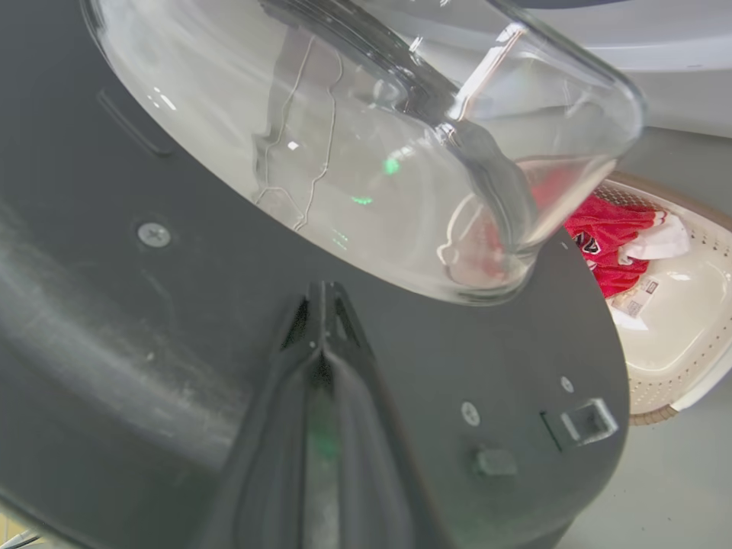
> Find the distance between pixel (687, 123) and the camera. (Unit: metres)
0.435 m
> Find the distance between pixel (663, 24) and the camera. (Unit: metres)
0.300 m
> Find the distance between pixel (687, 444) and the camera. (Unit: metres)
0.500 m
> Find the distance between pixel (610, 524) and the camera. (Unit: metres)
0.543 m
